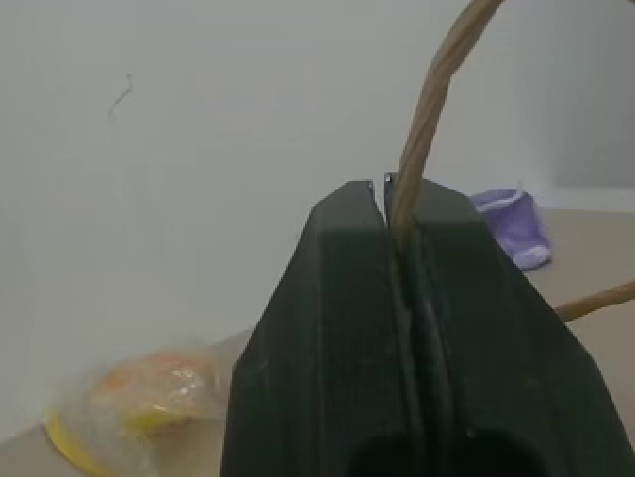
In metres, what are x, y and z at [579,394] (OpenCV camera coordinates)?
(0.022, 0.013, 0.063)

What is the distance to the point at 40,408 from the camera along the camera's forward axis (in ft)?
2.072

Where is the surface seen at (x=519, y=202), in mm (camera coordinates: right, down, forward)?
(196, -36, 718)

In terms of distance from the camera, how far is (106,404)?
1.759 ft

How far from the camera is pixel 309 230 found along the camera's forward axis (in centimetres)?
7.9

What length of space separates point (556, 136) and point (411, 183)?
0.924 m

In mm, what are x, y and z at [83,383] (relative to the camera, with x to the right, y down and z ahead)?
(-186, 114, 602)

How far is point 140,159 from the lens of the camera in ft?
2.177

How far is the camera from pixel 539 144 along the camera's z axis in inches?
36.58

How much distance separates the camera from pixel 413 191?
0.081 meters

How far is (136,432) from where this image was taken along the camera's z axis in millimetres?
483

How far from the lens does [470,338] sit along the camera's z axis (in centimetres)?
6.4

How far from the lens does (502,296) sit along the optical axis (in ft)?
0.224
